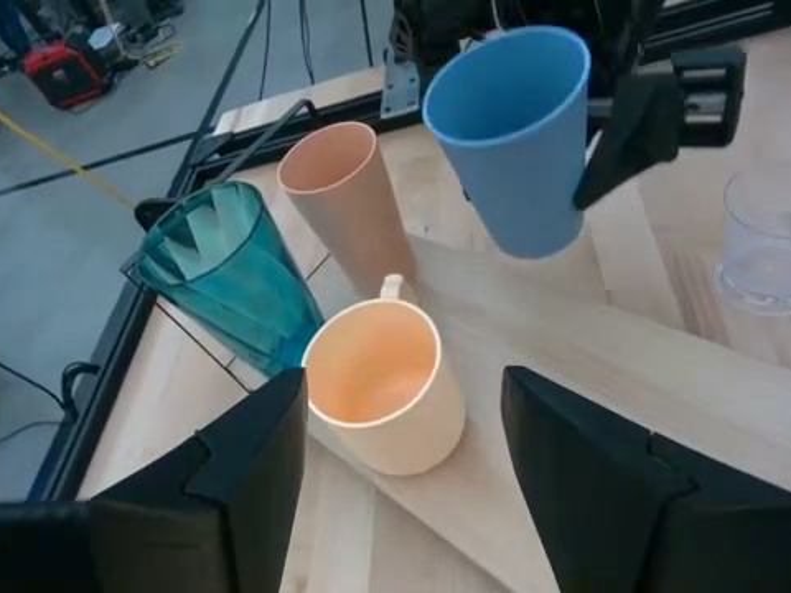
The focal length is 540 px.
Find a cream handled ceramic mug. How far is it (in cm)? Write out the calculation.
Location: (381, 381)
Opposite edges: (336, 316), (442, 460)
Size in pixels = √((442 - 336)² + (460 - 316)²) = 179 px
Actual size ≈ 10.9 cm
Depth = focal length · actual size / size in pixels = 540 · 10.9 / 179 = 32.9 cm
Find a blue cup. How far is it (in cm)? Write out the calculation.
Location: (252, 298)
Opposite edges: (202, 326), (277, 230)
Size in pixels = √((277 - 202)² + (326 - 230)²) = 122 px
Actual size ≈ 7.6 cm
Depth = focal length · actual size / size in pixels = 540 · 7.6 / 122 = 33.6 cm
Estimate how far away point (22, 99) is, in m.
4.336
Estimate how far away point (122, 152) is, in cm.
303.9
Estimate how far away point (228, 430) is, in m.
0.076
